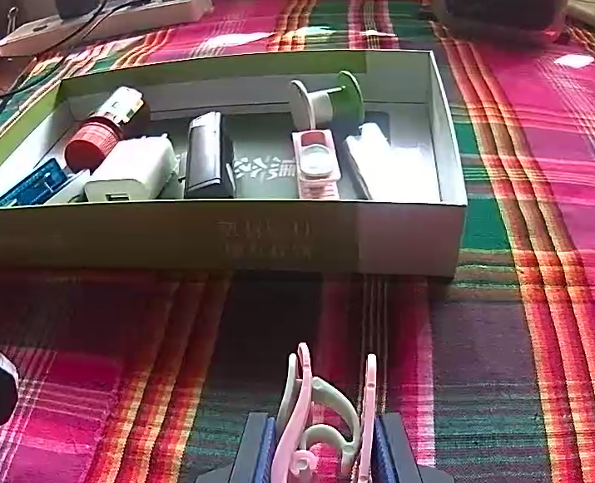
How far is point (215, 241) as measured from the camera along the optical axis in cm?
19.3

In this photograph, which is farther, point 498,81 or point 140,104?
point 498,81

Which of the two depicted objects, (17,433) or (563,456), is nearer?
(563,456)

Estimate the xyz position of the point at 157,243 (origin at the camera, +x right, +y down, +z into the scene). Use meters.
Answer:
(-0.055, 0.000, 0.197)

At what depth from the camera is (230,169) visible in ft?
0.742

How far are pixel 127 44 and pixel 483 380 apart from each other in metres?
0.449

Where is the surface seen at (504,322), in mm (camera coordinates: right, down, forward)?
(75, 28, 172)

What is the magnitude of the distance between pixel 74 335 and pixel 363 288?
0.375 ft

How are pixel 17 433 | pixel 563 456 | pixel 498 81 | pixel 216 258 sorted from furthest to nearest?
pixel 498 81 → pixel 216 258 → pixel 17 433 → pixel 563 456

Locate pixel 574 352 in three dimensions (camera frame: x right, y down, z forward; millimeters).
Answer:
(98, 37, 158)

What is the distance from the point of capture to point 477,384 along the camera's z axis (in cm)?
15.5

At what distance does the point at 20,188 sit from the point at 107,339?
0.349ft

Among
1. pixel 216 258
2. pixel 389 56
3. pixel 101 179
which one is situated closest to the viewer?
pixel 216 258

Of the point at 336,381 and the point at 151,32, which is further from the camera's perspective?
the point at 151,32

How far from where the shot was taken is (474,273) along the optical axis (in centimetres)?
19.2

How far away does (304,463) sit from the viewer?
0.362ft

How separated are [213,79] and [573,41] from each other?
0.339m

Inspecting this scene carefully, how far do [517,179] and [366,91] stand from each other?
0.107m

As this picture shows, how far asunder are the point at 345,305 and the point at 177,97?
0.194 meters

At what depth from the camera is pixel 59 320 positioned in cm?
19.3

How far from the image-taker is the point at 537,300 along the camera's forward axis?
17.8 centimetres

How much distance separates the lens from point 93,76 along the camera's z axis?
0.308 meters

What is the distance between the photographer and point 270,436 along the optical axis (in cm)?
10.4
